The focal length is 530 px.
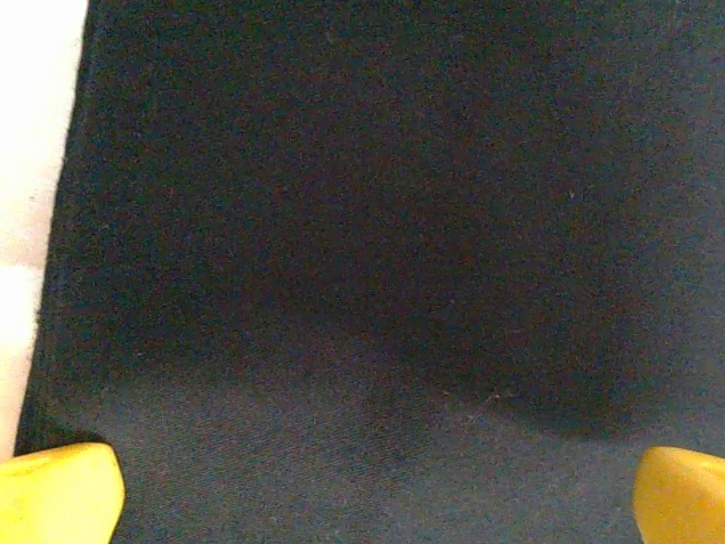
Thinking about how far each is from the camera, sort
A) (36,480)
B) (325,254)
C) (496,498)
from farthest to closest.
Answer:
(496,498) → (325,254) → (36,480)

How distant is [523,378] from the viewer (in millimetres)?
110

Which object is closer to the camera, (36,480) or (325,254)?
(36,480)

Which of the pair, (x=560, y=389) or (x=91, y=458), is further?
(x=560, y=389)

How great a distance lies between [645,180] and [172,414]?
0.105 meters

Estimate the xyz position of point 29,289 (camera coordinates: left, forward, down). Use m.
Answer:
(0.053, 0.084, 0.003)

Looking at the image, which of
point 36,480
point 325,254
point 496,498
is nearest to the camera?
point 36,480

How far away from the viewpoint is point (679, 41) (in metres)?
0.104

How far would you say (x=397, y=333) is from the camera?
10.1 centimetres

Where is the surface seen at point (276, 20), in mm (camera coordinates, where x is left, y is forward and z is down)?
(14, 83, -40)

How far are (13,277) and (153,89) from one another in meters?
0.037

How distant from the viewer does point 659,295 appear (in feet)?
0.375

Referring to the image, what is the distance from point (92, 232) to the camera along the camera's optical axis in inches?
3.30

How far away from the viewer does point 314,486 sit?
10.5 centimetres

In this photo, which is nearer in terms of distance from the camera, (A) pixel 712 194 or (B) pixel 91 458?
(B) pixel 91 458

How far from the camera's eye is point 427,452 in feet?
0.359

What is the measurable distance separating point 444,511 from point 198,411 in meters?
0.058

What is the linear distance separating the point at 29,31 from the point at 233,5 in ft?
0.097

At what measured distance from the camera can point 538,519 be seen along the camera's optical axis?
0.121 metres

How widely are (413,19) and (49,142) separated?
0.203 ft

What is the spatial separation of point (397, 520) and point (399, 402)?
2.8 cm

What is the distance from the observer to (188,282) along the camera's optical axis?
9.1cm

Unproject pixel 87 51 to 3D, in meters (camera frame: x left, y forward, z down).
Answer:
(0.041, 0.078, -0.033)
